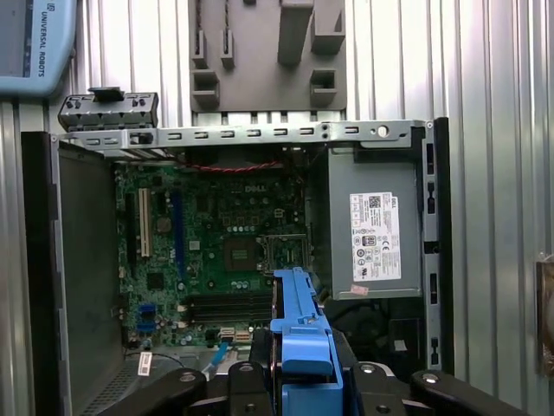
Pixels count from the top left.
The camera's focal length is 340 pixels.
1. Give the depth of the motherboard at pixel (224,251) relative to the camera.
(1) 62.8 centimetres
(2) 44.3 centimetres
(2)
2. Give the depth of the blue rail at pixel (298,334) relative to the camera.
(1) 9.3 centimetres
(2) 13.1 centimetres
(2)
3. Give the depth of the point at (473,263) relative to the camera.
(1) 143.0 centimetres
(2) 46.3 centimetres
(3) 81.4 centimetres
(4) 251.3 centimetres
(2)
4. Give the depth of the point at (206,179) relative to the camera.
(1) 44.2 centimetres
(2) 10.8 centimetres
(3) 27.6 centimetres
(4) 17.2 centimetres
(1)
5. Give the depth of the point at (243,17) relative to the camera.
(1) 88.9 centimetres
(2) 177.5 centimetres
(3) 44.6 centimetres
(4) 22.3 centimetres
(3)
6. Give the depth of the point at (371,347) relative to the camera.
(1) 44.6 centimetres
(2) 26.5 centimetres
(1)
